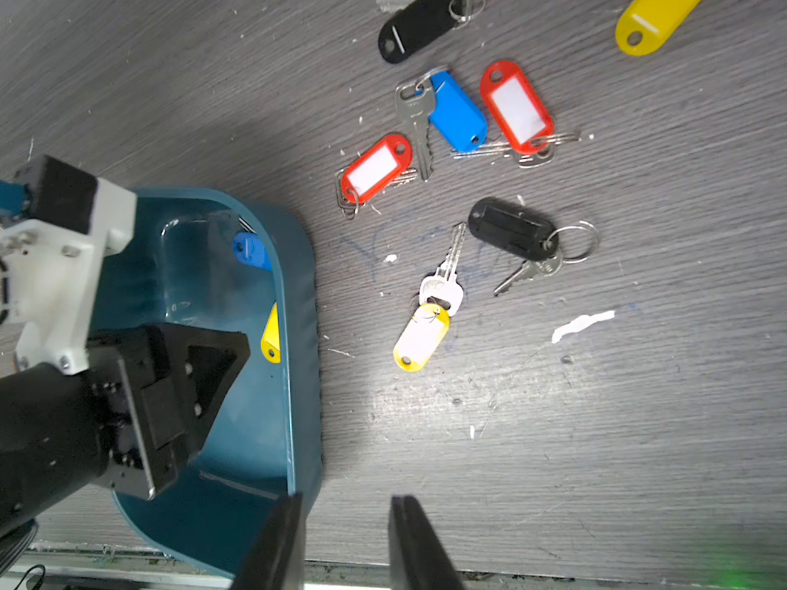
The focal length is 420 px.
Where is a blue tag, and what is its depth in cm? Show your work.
Position in the image: (458, 116)
Opposite edges: (435, 92), (480, 145)
Size in pixels = √((480 - 435)² + (145 - 92)²) = 70 px
Real size ≈ 3.7 cm
Depth = focal length · real size / size in pixels = 420 · 3.7 / 70 = 22.2 cm
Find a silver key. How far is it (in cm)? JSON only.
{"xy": [416, 97], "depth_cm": 23.9}
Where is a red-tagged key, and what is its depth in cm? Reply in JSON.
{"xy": [524, 121], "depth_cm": 22.0}
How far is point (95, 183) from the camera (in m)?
0.201
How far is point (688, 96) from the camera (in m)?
0.196
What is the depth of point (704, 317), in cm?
21.1
